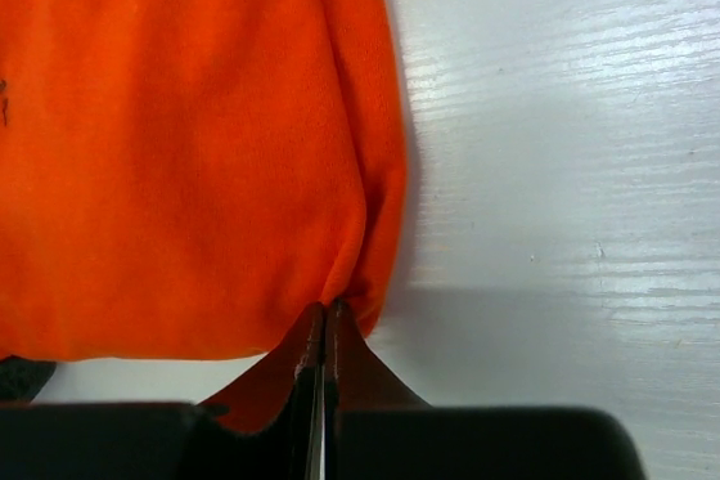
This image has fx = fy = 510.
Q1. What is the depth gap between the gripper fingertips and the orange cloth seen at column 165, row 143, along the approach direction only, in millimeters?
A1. That'd be 39 mm.

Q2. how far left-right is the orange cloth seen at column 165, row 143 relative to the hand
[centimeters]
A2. Close to 4.8 cm to the left.

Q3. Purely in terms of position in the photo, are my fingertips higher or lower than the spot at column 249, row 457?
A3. In the photo, the fingertips appear higher than the spot at column 249, row 457.

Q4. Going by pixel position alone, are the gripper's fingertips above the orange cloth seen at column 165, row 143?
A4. No.

